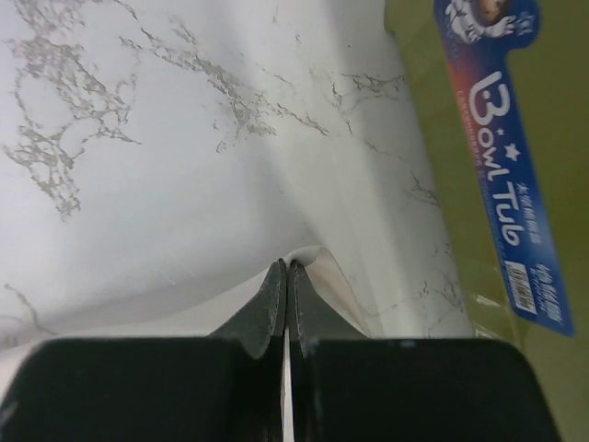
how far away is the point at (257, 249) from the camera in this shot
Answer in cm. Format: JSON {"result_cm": 19.6}
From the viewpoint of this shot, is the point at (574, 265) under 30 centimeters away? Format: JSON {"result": true}
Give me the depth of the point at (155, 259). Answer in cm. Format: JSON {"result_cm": 19.2}
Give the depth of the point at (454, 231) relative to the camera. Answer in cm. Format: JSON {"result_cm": 16.8}
